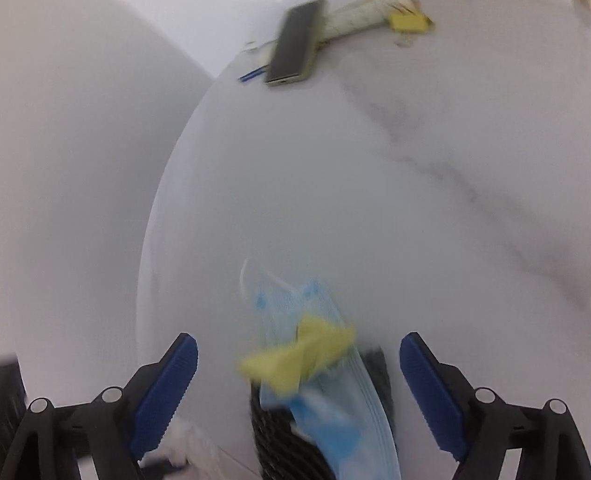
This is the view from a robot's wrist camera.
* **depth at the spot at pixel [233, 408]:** 22.0 cm
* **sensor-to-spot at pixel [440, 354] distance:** 15.9 cm
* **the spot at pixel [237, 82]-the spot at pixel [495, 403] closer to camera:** the spot at pixel [495, 403]
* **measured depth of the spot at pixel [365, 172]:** 23.6 cm
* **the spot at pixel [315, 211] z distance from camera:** 24.8 cm
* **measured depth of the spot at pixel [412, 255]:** 19.3 cm
